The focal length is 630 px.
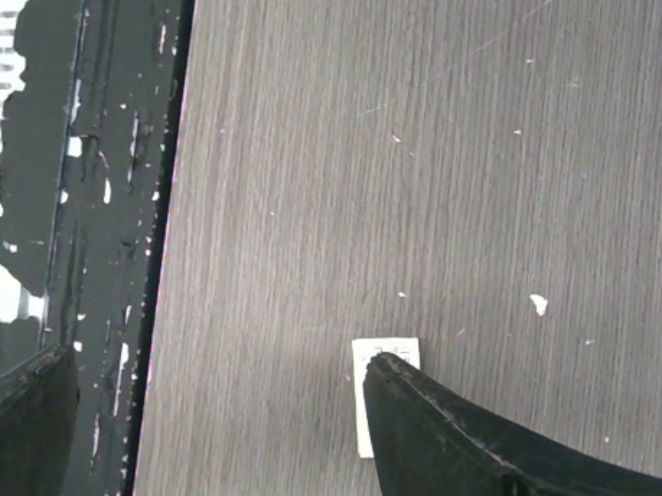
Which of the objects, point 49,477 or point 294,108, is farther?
point 294,108

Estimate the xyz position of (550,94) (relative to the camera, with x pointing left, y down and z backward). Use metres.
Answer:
(-0.102, -0.072, -0.320)

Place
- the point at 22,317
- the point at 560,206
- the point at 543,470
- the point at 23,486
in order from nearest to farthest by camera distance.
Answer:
the point at 543,470 < the point at 23,486 < the point at 560,206 < the point at 22,317

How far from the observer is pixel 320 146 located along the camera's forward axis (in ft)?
1.08

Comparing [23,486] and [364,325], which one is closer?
[23,486]

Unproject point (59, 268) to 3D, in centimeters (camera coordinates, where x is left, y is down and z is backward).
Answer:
(15.3, 1.1, -33.5)

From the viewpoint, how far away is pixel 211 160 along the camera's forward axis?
0.34 m

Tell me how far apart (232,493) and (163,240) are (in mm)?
141

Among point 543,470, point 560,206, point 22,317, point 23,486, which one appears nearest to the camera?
point 543,470

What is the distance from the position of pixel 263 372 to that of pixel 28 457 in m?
0.22

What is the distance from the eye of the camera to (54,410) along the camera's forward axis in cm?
12.1

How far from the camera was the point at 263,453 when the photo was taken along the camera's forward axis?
0.32m

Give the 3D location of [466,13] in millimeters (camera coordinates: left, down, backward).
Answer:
(-65, -115, -328)

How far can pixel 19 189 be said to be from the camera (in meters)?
0.34

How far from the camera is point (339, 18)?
33.5 cm

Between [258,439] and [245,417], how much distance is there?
0.51 inches

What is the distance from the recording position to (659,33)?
12.49 inches

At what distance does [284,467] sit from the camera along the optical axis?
313 millimetres

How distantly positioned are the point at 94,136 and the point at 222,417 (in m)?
0.17

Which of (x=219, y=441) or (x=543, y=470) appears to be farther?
(x=219, y=441)

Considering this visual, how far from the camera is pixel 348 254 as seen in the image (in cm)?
32.1

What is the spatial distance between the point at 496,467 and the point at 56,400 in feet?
0.29
